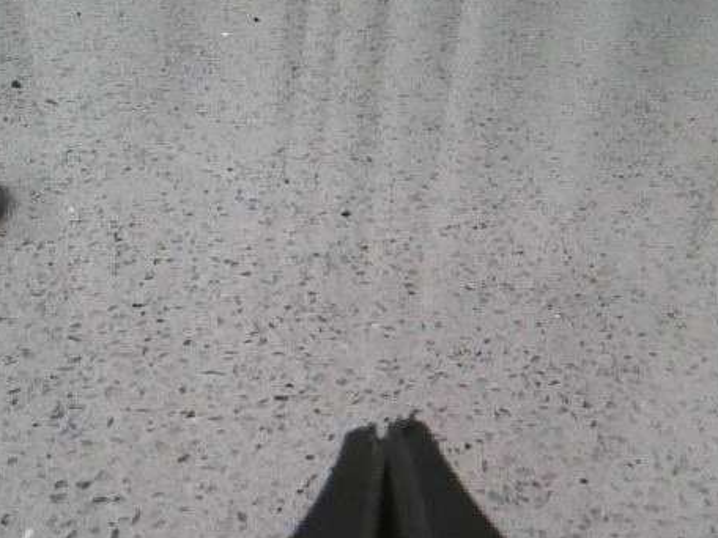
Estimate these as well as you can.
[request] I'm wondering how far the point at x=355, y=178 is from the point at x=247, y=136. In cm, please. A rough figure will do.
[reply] Approximately 5 centimetres.
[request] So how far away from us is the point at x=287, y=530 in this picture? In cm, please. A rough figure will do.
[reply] Estimated at 15 centimetres.
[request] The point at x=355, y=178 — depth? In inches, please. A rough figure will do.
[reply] The point at x=355, y=178 sits about 10 inches away.
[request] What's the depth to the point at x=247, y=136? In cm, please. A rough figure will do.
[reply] Somewhere near 28 centimetres.
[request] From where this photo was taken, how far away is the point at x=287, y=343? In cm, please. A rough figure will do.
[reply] Approximately 19 centimetres.
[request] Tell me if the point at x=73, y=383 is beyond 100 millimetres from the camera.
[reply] yes
